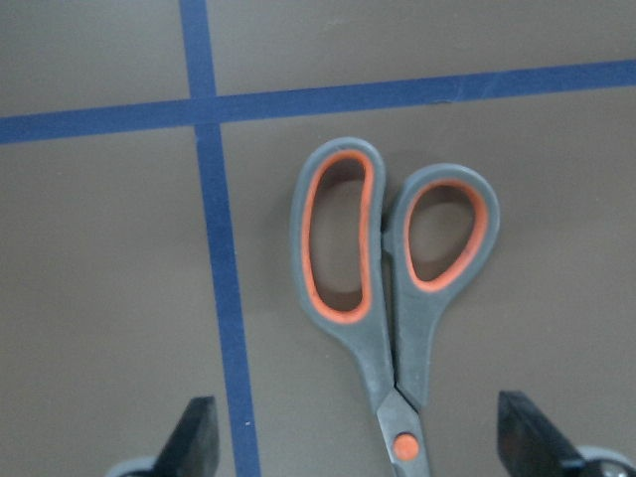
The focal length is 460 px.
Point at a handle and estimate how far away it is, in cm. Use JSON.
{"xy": [359, 327], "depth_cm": 18.0}
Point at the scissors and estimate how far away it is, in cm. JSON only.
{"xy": [396, 392], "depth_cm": 18.2}
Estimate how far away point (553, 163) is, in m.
0.18
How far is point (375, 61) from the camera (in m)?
0.18
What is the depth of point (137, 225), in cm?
18.0
